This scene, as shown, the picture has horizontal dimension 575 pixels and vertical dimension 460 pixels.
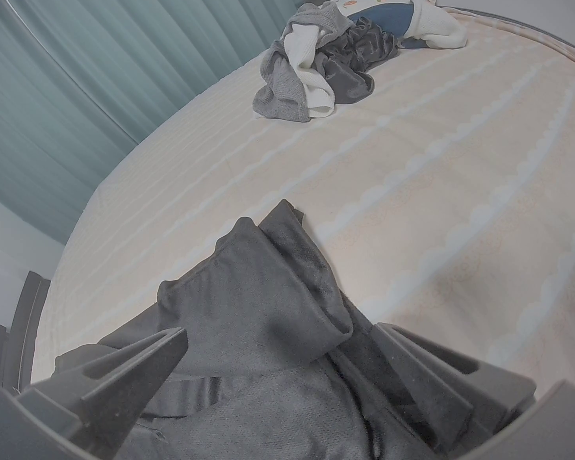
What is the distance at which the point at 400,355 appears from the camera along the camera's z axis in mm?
68

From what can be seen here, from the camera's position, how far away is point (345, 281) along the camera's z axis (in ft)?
0.48

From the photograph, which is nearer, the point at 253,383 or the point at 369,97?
the point at 253,383

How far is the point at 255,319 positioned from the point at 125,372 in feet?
0.34

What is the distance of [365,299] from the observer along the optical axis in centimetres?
13.4

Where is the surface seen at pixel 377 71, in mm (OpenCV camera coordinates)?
(167, -283, 294)

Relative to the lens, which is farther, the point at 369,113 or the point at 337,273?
the point at 369,113

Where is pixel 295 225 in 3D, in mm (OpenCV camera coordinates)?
(7, -4, 171)

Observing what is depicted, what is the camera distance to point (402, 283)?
0.13 meters

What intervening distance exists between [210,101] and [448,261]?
2.809 feet

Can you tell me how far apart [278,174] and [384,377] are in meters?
0.22

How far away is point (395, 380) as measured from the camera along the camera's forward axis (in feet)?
0.31

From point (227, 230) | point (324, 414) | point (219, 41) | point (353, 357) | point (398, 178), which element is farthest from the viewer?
point (219, 41)

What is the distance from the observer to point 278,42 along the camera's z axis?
285 millimetres

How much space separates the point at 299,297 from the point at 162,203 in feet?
1.14

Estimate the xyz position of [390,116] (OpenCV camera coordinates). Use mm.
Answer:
(128, -138, 218)

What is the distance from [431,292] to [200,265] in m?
0.20

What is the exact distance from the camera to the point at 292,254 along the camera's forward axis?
0.16m

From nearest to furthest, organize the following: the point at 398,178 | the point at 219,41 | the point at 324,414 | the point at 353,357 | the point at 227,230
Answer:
the point at 324,414, the point at 353,357, the point at 398,178, the point at 227,230, the point at 219,41

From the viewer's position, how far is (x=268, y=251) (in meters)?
0.16

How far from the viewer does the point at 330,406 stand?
9.3 centimetres

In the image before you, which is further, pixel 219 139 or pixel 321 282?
pixel 219 139

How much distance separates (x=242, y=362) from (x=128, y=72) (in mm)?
1715
